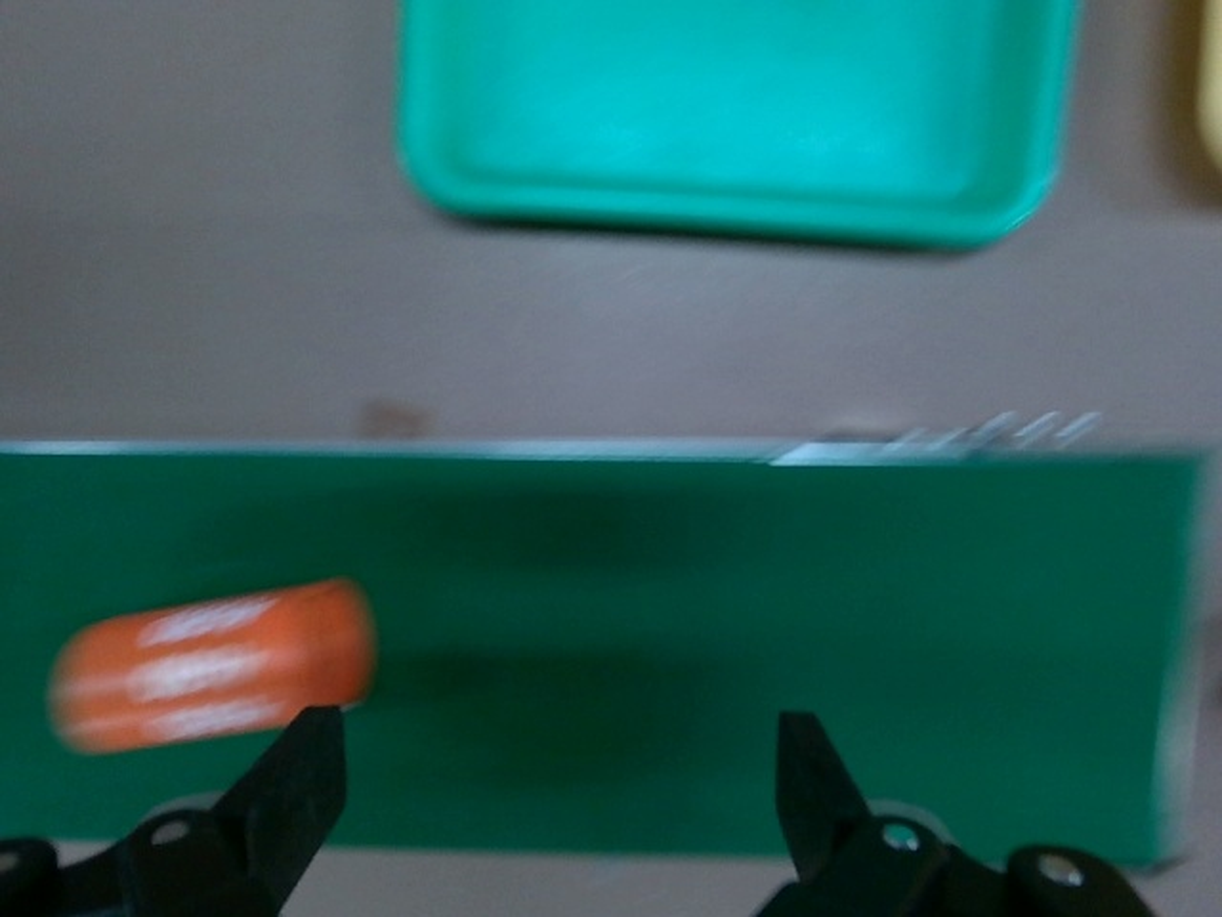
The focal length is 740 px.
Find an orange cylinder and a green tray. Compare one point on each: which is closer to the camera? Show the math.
Orange cylinder: at (184, 673), depth: about 21.9 cm
Green tray: at (604, 619), depth: about 25.6 cm
Comparison: 21.9 < 25.6
Answer: orange cylinder
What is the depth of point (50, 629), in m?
0.264
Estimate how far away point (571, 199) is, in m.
0.291
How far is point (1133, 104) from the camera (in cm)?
29.7
